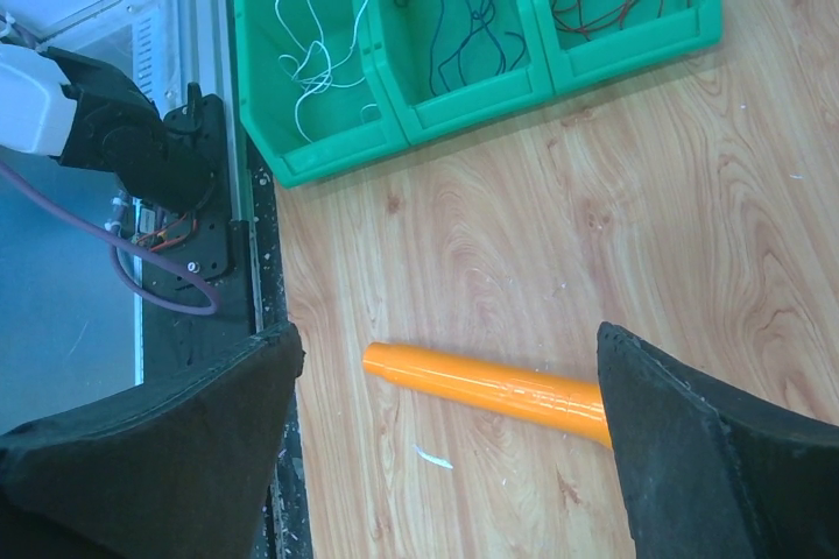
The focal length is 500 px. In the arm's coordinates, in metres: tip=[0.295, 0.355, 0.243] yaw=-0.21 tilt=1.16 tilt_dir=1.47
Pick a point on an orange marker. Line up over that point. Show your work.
Orange marker: pixel (549, 401)
Where the gripper would land: (532, 379)
Offset right in the picture: about 0.011 m
Offset up in the picture: about -0.014 m
Picture right, in the arm's axes = (cos(yaw), sin(yaw)) = (cos(-0.21), sin(-0.21)) = (0.978, -0.208)
Picture up, in the arm's axes = (-sin(yaw), cos(yaw)) = (0.208, 0.978)
Move = offset right * picture right + offset up * picture up = 0.011 * (0.978, -0.208) + (-0.014) * (0.208, 0.978) = (0.008, -0.016) m
New position = tip + move = (0.295, 0.355) + (0.008, -0.016) = (0.303, 0.339) m
Distance to move = sqrt(0.008^2 + (-0.016)^2) = 0.018 m
Lined up already (within 0.02 m)? 0.018 < 0.02, so yes
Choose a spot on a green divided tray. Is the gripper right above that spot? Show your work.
Green divided tray: pixel (466, 64)
Where the gripper would land: (532, 379)
Offset right in the picture: about -0.048 m
Offset up in the picture: about 0.273 m
Picture right, in the arm's axes = (cos(yaw), sin(yaw)) = (cos(-0.21), sin(-0.21)) = (0.978, -0.208)
Picture up, in the arm's axes = (-sin(yaw), cos(yaw)) = (0.208, 0.978)
Move = offset right * picture right + offset up * picture up = -0.048 * (0.978, -0.208) + 0.273 * (0.208, 0.978) = (0.010, 0.277) m
New position = tip + move = (0.295, 0.355) + (0.010, 0.277) = (0.305, 0.632) m
Distance to move = sqrt(0.010^2 + 0.277^2) = 0.277 m
Lined up (within 0.02 m)? 0.277 >= 0.02, so no
